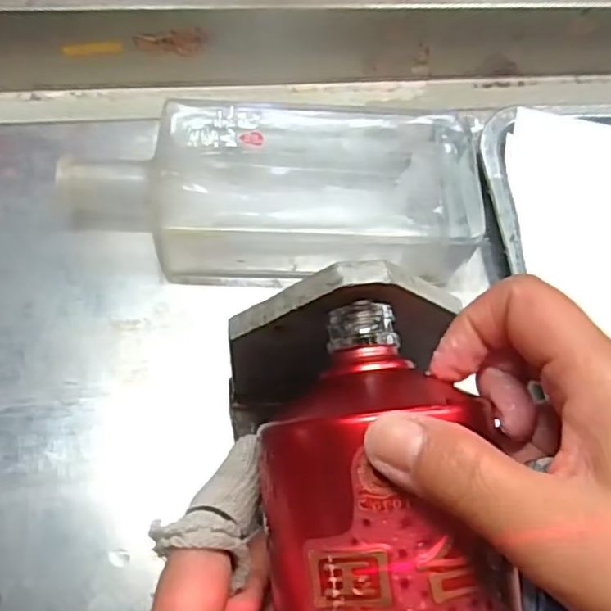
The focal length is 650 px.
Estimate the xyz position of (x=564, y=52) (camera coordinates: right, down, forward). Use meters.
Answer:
(0.186, -0.181, 0.465)

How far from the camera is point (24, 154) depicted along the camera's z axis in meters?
0.396

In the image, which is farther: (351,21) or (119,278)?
(351,21)

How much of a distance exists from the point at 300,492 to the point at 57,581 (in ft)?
0.507

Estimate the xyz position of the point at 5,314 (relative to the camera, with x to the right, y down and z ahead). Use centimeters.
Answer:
(-16.2, 0.5, 35.0)

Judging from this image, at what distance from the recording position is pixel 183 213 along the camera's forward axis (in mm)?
328

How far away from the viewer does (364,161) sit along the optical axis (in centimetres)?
35.1

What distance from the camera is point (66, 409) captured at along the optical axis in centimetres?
32.9

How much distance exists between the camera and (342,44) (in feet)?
1.434

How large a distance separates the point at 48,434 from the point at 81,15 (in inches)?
9.99

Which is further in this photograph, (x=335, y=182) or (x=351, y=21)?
(x=351, y=21)

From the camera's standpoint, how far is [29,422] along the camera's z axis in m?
0.325

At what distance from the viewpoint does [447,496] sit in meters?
0.171

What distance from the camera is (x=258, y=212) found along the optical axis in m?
0.334

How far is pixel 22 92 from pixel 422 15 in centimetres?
27.9

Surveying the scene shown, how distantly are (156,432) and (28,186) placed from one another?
173 mm

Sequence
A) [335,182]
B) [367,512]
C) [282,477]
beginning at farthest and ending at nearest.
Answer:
[335,182] → [282,477] → [367,512]

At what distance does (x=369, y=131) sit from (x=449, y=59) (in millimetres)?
145

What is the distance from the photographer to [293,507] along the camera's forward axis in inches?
8.18

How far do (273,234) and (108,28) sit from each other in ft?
0.618

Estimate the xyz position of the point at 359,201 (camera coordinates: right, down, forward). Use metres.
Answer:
(0.029, -0.055, 0.341)

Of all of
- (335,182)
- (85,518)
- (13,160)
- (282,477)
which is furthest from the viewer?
(13,160)

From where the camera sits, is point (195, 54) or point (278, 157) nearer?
point (278, 157)
